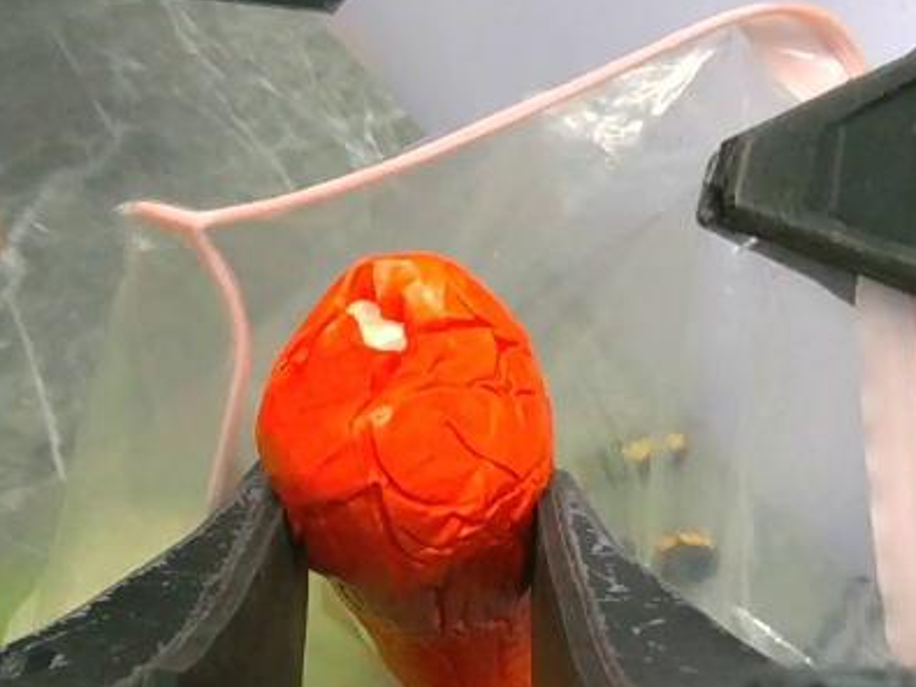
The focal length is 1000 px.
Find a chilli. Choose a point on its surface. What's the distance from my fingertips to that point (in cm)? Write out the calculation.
Where the fingertips would meet: at (431, 484), depth ≈ 14.9 cm
Chilli: at (409, 418), depth ≈ 11.6 cm
Forward = object depth - fingertip depth = 11.6 - 14.9 = -3.3 cm
Right of the fingertips ≈ -0.1 cm
Down from the fingertips ≈ -1.1 cm
Distance = sqrt(forward^2 + right^2 + down^2) = sqrt((-3.3)^2 + (-0.1)^2 + (-1.1)^2) = 3.5 cm
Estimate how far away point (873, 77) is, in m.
0.158
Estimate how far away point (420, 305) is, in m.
0.122
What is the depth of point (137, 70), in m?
0.648
